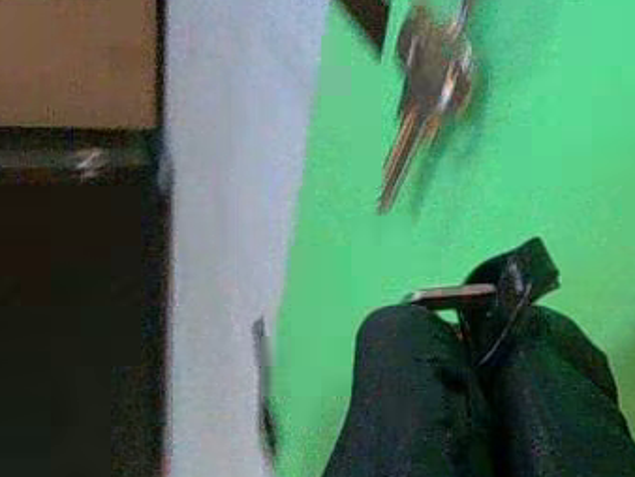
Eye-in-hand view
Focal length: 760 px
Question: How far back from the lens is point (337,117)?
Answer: 25.8 cm

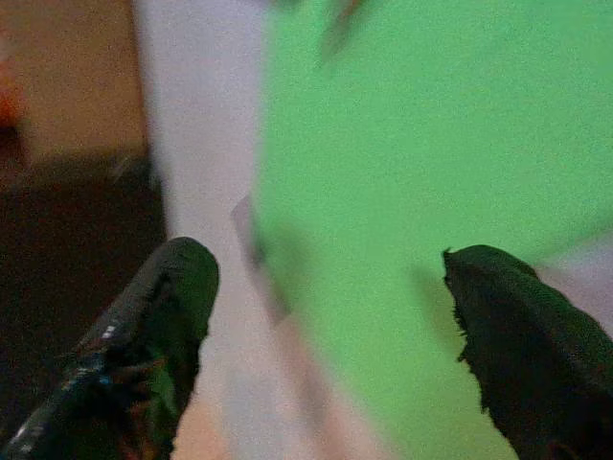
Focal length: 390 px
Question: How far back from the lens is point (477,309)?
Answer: 8.6 cm

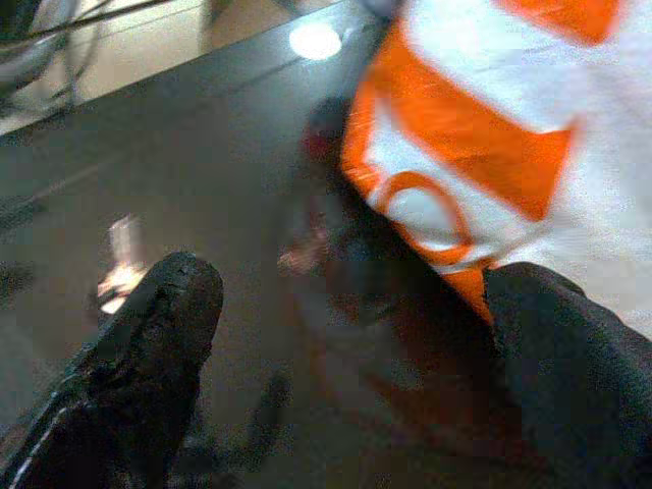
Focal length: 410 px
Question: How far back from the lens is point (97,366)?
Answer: 6.1 cm

